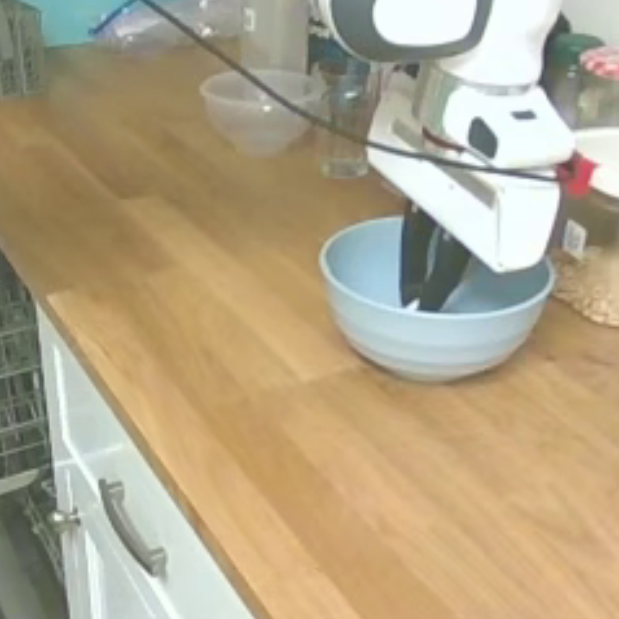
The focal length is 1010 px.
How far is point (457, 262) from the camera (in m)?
0.80
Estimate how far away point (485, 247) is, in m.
0.74
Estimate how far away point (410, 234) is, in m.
0.84
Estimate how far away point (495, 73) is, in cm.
70.4
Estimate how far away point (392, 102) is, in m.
0.82
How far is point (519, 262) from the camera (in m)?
0.73
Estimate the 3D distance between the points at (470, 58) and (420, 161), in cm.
11.6
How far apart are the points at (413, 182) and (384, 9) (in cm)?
19.3
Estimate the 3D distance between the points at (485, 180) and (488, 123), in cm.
4.7
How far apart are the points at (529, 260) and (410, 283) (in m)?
0.14
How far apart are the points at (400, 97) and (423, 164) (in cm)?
6.2
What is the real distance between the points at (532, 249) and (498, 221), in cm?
3.3
